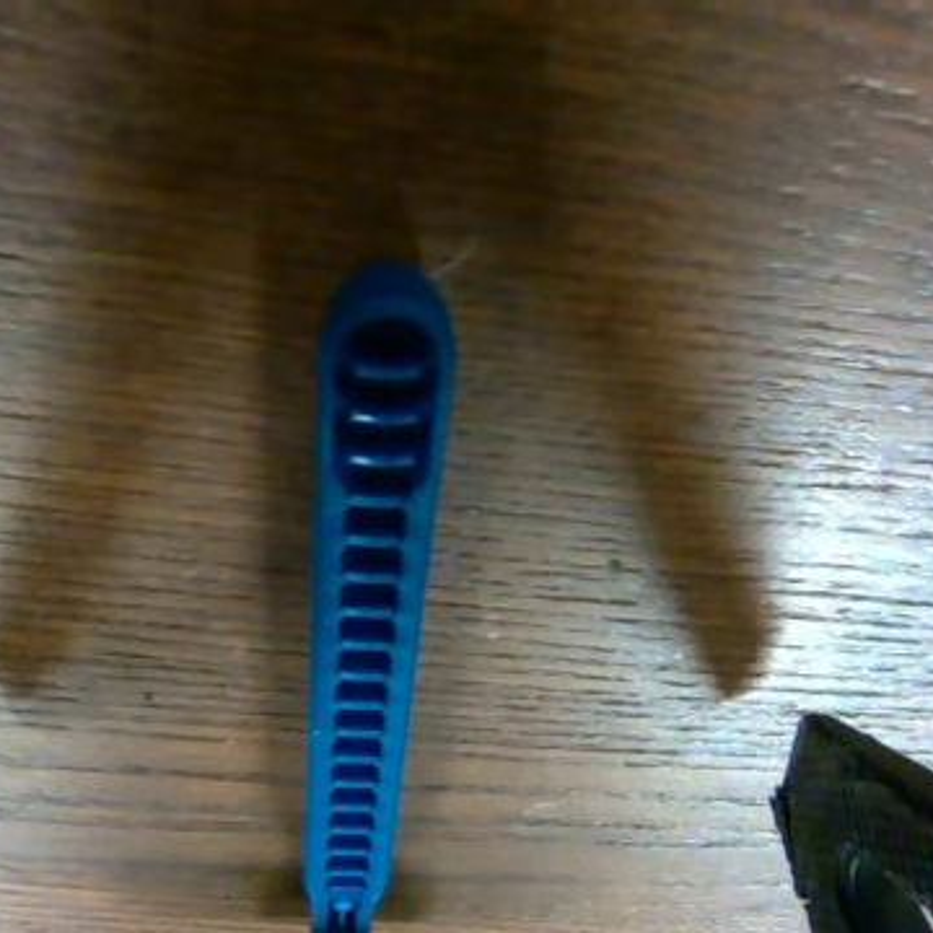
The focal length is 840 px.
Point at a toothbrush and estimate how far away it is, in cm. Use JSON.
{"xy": [387, 340], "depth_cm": 6.6}
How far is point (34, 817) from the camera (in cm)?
11.3
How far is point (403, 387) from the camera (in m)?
0.067
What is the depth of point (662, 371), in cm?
7.7
